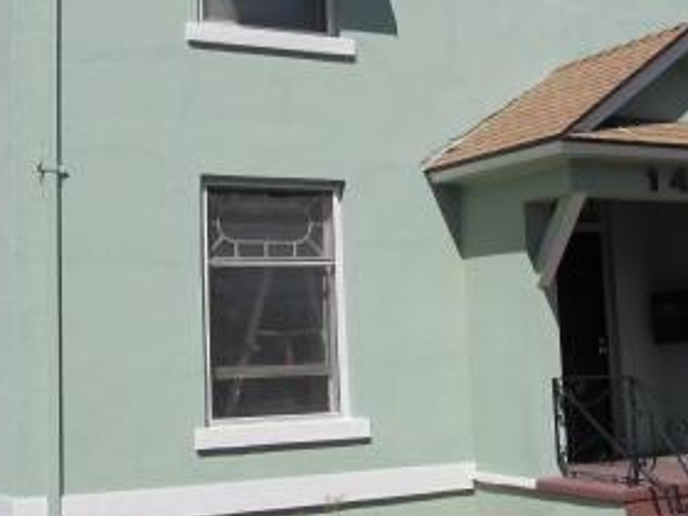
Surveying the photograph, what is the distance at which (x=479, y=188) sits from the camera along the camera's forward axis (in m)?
11.6

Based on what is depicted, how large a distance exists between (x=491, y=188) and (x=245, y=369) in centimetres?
262

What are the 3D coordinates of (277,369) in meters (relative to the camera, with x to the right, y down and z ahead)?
(-0.55, 0.90, 10.95)

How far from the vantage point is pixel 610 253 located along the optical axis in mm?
12498

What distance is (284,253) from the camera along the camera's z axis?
11.1m

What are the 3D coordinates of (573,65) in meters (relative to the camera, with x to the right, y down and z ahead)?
(2.17, -1.82, 12.36)

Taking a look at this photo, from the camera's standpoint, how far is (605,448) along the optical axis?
12401 millimetres

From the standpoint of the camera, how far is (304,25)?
11.5 metres

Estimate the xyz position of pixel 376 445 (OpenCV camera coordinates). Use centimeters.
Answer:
(27, 155, 1113)

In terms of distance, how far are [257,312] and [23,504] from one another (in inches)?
94.5

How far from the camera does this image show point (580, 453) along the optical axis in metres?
12.2

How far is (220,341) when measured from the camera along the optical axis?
10737 mm

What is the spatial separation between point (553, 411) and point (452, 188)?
7.27 ft

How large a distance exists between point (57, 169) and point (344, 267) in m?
2.60

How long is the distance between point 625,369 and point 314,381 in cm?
307

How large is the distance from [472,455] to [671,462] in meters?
1.73

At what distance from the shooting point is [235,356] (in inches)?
425

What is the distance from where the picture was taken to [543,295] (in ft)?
35.9
